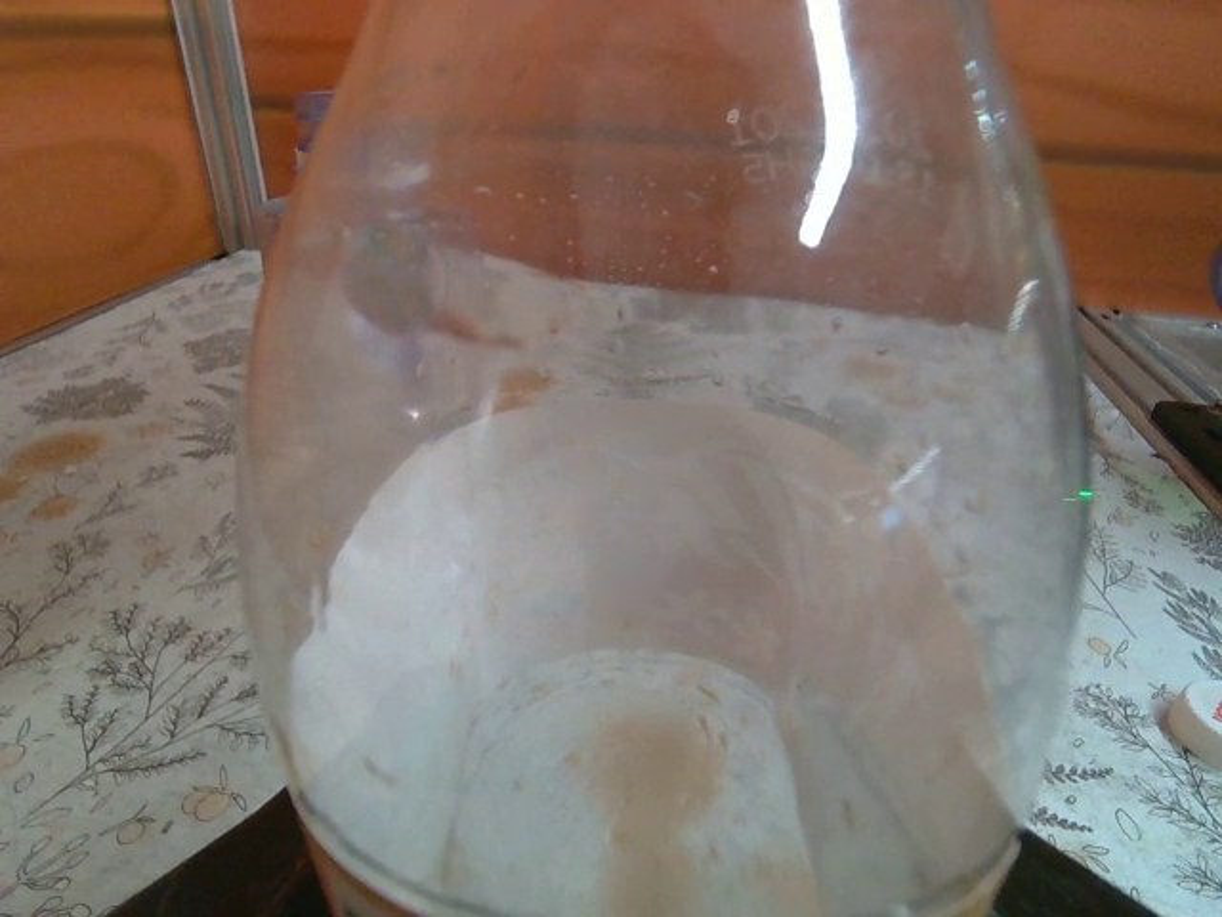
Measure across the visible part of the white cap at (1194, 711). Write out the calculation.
Actual span ≈ 2.4 cm
Opposite edges: (1194, 682), (1194, 753)
Span in pixels = 753 - 682 = 71 px
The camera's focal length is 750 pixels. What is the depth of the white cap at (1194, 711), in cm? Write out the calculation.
Distance = focal length * actual span / span in pixels = 750 * 2.4 / 71 = 25.4 cm
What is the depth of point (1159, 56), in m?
0.549
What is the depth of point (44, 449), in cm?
37.6
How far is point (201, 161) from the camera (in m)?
0.686
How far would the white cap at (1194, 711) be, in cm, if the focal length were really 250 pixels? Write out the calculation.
Distance = focal length * actual span / span in pixels = 250 * 2.4 / 71 = 8.5 cm
